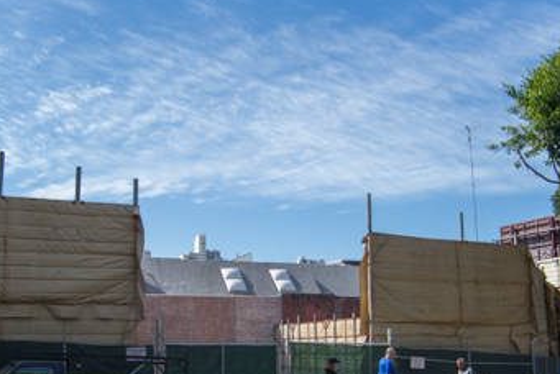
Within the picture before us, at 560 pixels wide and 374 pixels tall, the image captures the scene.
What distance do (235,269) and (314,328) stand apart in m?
19.6

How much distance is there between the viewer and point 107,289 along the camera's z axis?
56.9 feet

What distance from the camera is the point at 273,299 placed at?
47.7 m

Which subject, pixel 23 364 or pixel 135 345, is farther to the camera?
pixel 135 345

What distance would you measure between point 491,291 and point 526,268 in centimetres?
162

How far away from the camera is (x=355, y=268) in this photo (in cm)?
5595

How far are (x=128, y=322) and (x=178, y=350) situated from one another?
207cm

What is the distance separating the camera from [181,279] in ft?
157

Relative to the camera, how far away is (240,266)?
5061 cm

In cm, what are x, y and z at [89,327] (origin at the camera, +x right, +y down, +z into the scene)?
(-450, 332, 1704)

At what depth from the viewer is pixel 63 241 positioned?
56.6 feet

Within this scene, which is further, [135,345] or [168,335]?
[168,335]

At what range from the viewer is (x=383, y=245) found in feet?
72.3

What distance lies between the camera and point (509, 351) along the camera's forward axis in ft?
76.1

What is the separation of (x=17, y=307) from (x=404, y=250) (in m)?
11.4

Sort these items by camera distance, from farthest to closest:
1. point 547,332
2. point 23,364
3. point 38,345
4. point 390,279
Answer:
point 547,332 → point 390,279 → point 38,345 → point 23,364

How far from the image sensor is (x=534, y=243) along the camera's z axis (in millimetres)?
50338

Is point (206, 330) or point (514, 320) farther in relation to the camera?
point (206, 330)

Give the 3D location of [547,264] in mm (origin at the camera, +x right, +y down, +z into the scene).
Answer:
(14369, 4281, 40379)

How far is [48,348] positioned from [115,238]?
10.1 feet

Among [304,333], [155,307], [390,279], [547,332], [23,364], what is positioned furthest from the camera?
[155,307]

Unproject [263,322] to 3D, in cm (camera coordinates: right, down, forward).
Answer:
(-108, 880, 4723)

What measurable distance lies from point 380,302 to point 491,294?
4204 millimetres
